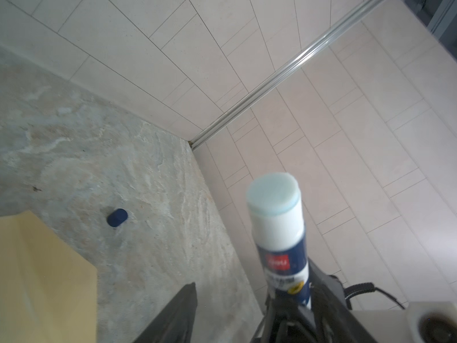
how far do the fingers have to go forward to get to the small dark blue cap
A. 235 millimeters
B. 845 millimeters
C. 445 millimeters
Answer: A
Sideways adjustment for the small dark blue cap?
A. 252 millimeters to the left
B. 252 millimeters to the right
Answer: A
